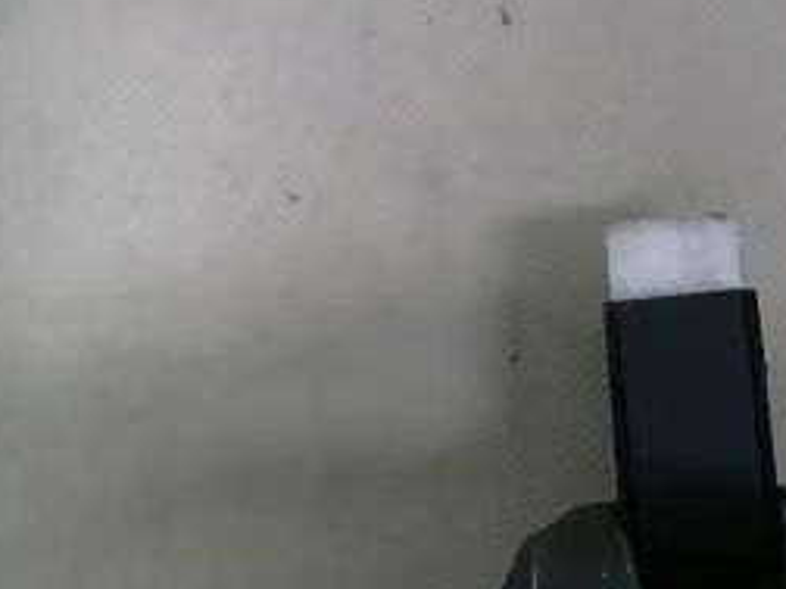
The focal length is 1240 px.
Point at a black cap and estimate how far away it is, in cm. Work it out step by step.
Location: (684, 469)
Edges: (619, 508), (777, 495)
Size in the image = sqrt((777 - 619)^2 + (508 - 495)^2) = 159 px
True size: about 1.2 cm
Depth = focal length * true size / size in the image = 1240 * 1.2 / 159 = 9.4 cm
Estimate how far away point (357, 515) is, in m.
0.109
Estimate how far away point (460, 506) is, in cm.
10.9
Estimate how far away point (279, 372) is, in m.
0.111
